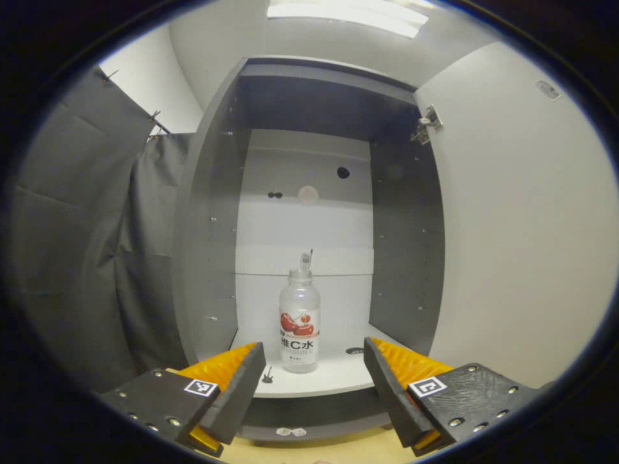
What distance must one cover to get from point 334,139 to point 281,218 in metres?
0.069

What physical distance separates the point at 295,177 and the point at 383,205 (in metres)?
0.053

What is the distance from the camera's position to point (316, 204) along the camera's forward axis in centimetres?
11.3

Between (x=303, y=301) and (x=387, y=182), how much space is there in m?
0.083

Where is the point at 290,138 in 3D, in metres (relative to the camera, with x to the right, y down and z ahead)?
(-0.012, -0.067, 0.117)

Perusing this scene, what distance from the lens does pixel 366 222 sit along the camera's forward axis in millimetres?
117

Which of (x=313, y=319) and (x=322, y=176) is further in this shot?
(x=322, y=176)

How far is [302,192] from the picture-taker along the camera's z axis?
0.113 m

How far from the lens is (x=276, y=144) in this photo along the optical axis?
11.5 cm

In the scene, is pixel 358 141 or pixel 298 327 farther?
pixel 358 141

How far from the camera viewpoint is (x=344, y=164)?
121 millimetres

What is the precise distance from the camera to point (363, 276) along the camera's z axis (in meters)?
0.112

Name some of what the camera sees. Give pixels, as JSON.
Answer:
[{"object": "clear bottle", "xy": [299, 328]}, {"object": "white cabinet door", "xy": [516, 225]}]

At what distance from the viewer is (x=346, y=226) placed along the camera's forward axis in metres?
0.114

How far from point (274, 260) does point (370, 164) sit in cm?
9.1

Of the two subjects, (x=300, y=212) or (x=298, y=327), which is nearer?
(x=298, y=327)

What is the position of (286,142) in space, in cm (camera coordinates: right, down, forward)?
(-1.4, -6.3, 11.6)

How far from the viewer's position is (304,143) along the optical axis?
0.118m
